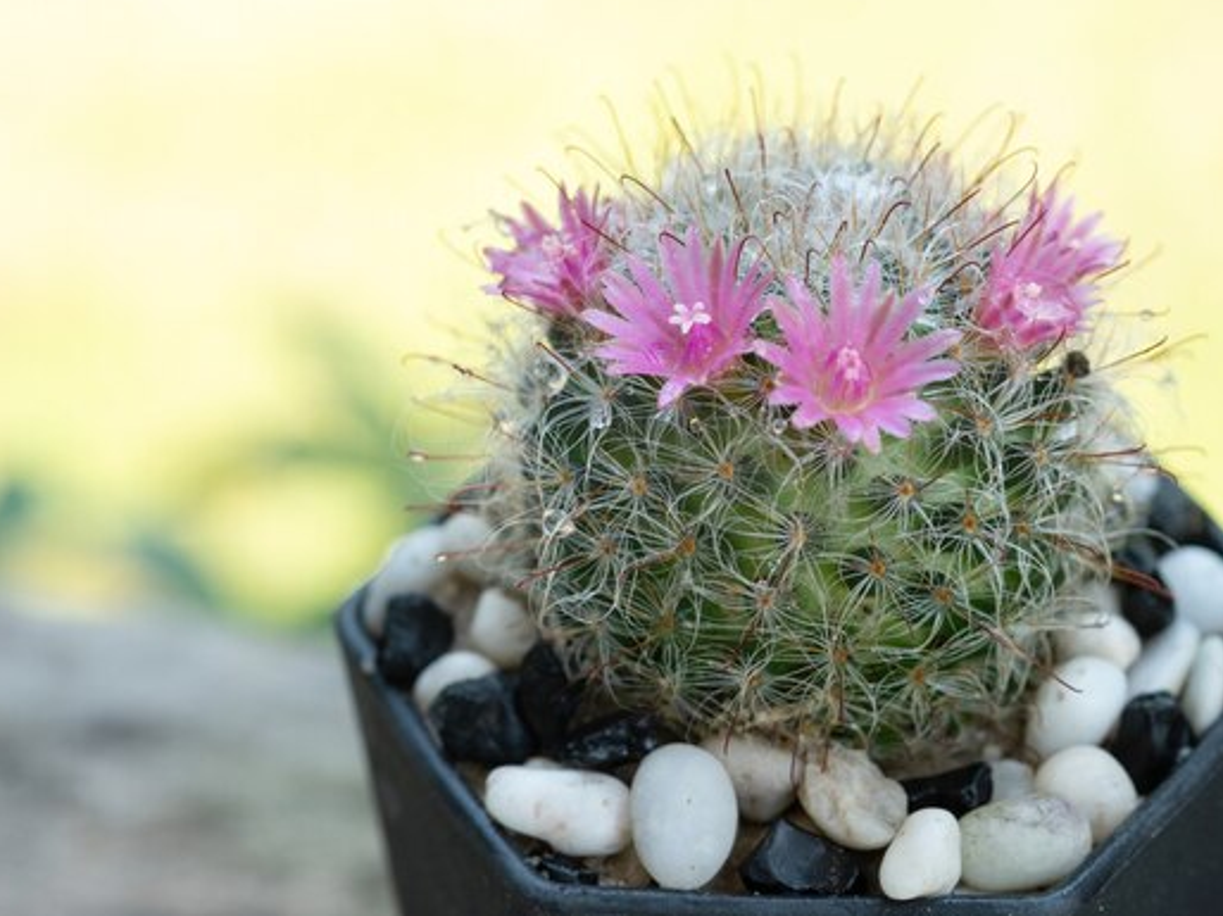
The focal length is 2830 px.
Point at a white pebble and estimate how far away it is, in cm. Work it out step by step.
Pixel: (684, 817)
Endpoints: (679, 745), (686, 888)
Apparent size = sqrt((686 - 679)^2 + (888 - 745)^2) = 143 px
Physical size: about 1.3 cm
Depth = focal length * physical size / apparent size = 2830 * 1.3 / 143 = 25.7 cm
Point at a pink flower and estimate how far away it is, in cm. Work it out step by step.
Pixel: (855, 358)
Endpoints: (774, 317), (936, 415)
Apparent size = sqrt((936 - 774)^2 + (415 - 317)^2) = 189 px
Physical size: about 1.6 cm
Depth = focal length * physical size / apparent size = 2830 * 1.6 / 189 = 24.0 cm
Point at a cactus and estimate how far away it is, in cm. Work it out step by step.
Pixel: (812, 434)
Endpoints: (488, 253), (1088, 586)
Apparent size = sqrt((1088 - 488)^2 + (586 - 253)^2) = 686 px
Physical size: about 6.1 cm
Depth = focal length * physical size / apparent size = 2830 * 6.1 / 686 = 25.2 cm
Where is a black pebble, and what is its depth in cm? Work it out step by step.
Pixel: (800, 864)
Endpoints: (743, 862), (860, 869)
Apparent size = sqrt((860 - 743)^2 + (869 - 862)^2) = 117 px
Physical size: about 1.0 cm
Depth = focal length * physical size / apparent size = 2830 * 1.0 / 117 = 24.2 cm
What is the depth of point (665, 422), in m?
0.248
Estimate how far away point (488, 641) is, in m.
0.286
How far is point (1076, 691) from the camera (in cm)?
27.0
